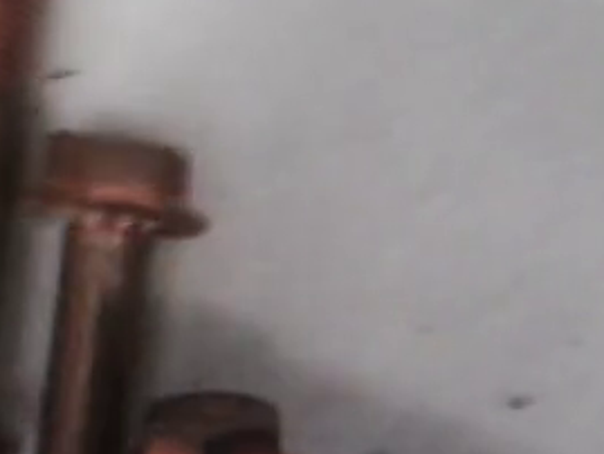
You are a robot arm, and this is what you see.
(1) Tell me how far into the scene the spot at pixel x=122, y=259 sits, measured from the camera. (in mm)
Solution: 122 mm.
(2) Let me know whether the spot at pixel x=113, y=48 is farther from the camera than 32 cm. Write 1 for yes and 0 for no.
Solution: 0
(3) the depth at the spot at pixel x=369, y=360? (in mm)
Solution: 138 mm.
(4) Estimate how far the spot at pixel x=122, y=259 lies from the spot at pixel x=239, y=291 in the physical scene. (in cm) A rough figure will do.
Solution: 2 cm.
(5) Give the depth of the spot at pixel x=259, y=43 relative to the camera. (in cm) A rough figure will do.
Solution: 14 cm.
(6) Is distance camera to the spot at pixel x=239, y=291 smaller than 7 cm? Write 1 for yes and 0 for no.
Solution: 0
